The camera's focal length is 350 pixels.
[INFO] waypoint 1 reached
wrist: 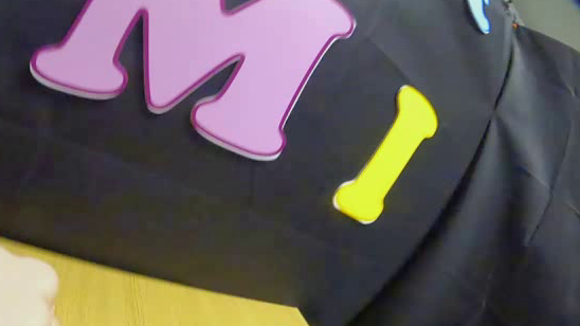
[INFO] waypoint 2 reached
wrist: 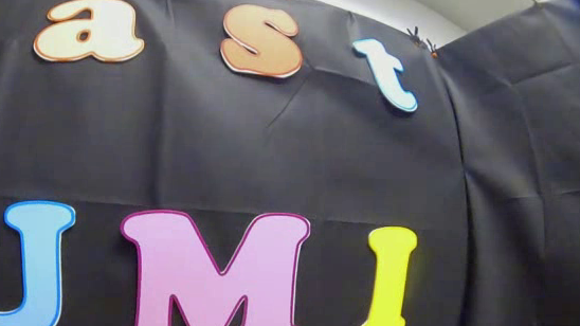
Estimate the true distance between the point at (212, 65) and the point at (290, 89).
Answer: 17.8 centimeters
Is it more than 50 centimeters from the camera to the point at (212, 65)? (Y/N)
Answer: Y
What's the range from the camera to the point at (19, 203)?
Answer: 45.3 centimeters
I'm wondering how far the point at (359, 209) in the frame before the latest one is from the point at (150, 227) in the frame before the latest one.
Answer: 38.9 centimeters
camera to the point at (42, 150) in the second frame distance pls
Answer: 49.9 centimeters
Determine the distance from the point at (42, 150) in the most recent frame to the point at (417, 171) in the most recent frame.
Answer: 84.8 centimeters
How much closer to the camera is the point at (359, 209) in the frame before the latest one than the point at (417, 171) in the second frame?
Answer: 20.0 centimeters
